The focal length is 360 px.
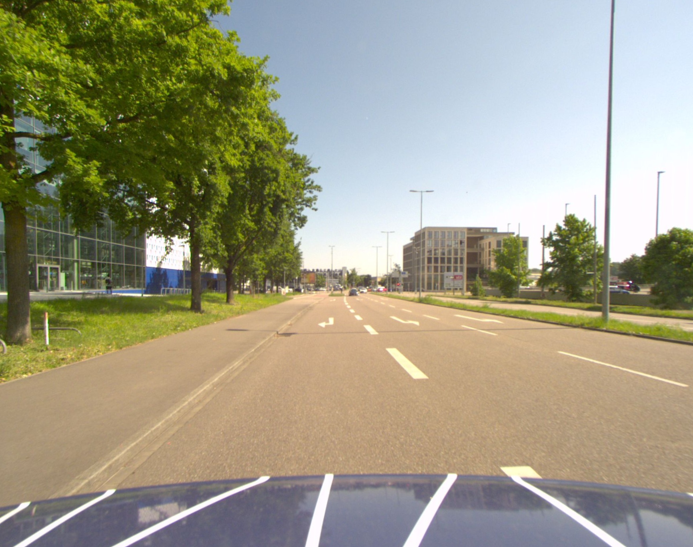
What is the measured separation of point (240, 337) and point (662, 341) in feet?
39.1

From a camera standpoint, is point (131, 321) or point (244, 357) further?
point (131, 321)

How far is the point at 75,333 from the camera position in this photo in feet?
34.5

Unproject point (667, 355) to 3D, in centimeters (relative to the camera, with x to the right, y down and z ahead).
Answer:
(719, 188, 848)

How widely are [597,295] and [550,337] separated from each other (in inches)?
1338

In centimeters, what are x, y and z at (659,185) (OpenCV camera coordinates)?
(3260, -911, 4034)

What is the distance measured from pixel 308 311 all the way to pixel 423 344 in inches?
651

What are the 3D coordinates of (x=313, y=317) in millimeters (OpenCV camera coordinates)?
(-1982, 2603, 20941)

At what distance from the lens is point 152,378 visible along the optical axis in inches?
246

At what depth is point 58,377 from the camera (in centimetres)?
604

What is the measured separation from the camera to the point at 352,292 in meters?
78.3

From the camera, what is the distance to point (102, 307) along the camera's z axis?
16.6 meters

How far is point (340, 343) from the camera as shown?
10913mm

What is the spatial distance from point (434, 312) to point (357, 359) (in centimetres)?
1566

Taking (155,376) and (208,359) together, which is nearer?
(155,376)

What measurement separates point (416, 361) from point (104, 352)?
23.1 feet

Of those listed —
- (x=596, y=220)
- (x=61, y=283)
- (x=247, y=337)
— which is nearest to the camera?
(x=247, y=337)

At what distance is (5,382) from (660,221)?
52115mm

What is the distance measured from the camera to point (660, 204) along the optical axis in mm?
40279

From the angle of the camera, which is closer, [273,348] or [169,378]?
[169,378]

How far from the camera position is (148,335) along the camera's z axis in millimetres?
10568

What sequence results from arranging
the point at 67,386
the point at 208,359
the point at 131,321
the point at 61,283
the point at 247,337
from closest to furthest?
1. the point at 67,386
2. the point at 208,359
3. the point at 247,337
4. the point at 131,321
5. the point at 61,283

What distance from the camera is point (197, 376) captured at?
21.6 ft
